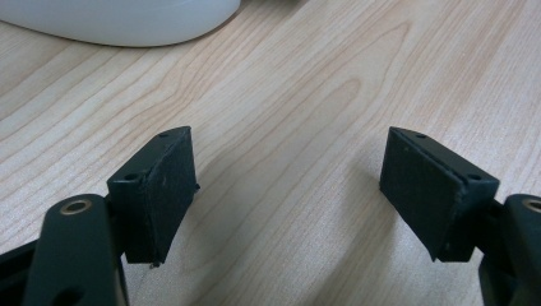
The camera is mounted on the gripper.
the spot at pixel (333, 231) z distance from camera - 98 millimeters
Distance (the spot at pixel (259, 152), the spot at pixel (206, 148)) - 21 millimeters
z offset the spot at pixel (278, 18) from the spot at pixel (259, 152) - 33 millimeters
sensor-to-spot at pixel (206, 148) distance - 111 millimeters
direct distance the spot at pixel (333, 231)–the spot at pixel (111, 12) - 124 millimeters
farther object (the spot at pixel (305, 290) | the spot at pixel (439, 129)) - The spot at pixel (439, 129)
